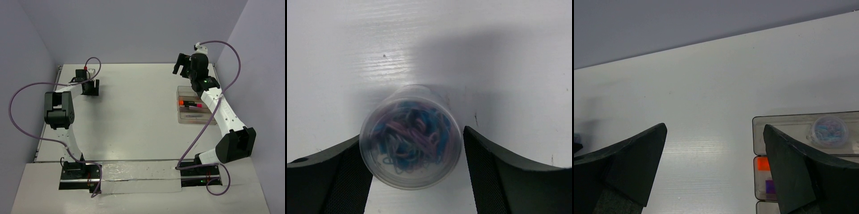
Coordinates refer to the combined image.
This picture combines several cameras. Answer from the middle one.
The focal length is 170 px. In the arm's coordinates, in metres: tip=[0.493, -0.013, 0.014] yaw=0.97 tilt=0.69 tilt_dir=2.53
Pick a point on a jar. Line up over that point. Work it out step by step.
Jar: at (410, 136)
Where the gripper would land: (421, 128)
Gap right in the image ≈ -0.005 m
Gap up in the image ≈ 0.010 m (measured parallel to the ground, though from here the point appears below the landing spot)
Image right, in the arm's axes = (cos(yaw), sin(yaw)) = (cos(0.97), sin(0.97)) = (0.565, 0.825)
Image up, in the arm's axes = (-sin(yaw), cos(yaw)) = (-0.825, 0.565)
Move = gap right × image right + gap up × image up = -0.005 × (0.565, 0.825) + 0.010 × (-0.825, 0.565) = (-0.011, 0.002) m
Goal = tip + move = (0.493, -0.013) + (-0.011, 0.002) = (0.482, -0.011) m
Length of the move = √((-0.011)² + 0.002²) = 0.011 m
Lined up before moving (within 0.02 m)? 0.011 < 0.02, so yes
